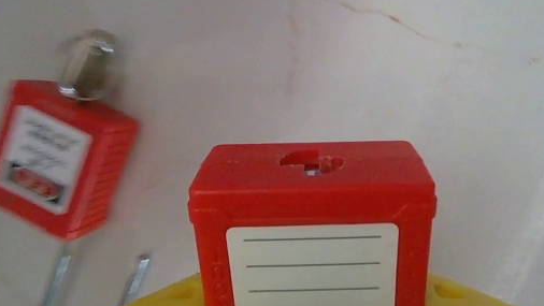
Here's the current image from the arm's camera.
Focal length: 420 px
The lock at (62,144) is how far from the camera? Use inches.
about 5.5 in
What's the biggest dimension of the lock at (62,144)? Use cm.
about 7.3 cm
